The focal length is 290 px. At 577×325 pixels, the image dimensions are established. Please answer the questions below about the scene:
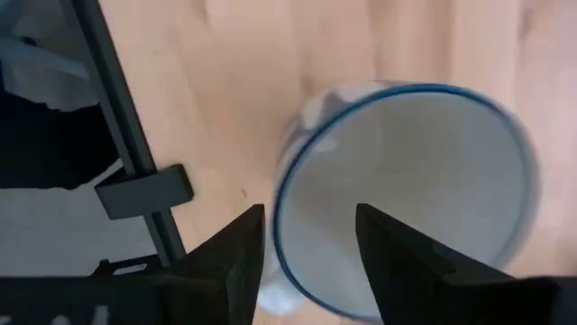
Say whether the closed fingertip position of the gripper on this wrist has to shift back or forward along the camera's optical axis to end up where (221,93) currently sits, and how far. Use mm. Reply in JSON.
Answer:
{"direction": "forward", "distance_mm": 67}

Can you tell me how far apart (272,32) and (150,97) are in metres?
0.082

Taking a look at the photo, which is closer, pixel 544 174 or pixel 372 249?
pixel 372 249

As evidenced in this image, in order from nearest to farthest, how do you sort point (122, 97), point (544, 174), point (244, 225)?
1. point (244, 225)
2. point (122, 97)
3. point (544, 174)

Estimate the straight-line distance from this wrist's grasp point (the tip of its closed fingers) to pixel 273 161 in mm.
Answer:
88

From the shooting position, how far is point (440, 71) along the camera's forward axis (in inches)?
7.17

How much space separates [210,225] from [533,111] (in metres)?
0.233

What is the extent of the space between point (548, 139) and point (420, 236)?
196 millimetres

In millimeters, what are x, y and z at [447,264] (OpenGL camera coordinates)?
(35, -22, -63)

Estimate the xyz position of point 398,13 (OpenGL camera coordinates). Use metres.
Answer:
(0.065, 0.088, -0.169)

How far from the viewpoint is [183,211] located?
199 mm

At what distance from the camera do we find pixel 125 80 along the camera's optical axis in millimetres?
169

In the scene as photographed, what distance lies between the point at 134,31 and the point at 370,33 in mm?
135

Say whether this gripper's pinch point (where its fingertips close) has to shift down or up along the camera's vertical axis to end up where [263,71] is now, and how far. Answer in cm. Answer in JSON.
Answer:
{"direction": "up", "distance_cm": 7.4}

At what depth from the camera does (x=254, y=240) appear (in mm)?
82

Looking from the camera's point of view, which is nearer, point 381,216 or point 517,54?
point 381,216

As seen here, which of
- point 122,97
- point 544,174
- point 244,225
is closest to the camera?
point 244,225

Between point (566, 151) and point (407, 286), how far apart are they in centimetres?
22.1

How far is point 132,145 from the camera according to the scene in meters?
0.182

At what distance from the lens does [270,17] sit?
165 millimetres

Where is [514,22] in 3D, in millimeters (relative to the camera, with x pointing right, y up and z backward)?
(138, 86, -175)

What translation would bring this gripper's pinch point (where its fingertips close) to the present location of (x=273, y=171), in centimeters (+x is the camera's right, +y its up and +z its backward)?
(-1.9, 1.4, -8.6)

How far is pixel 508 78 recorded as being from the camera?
186mm

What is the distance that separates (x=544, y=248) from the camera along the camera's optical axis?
234mm

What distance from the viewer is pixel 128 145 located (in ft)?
0.592

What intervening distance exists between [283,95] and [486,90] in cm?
13.2

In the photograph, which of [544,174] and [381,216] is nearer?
[381,216]
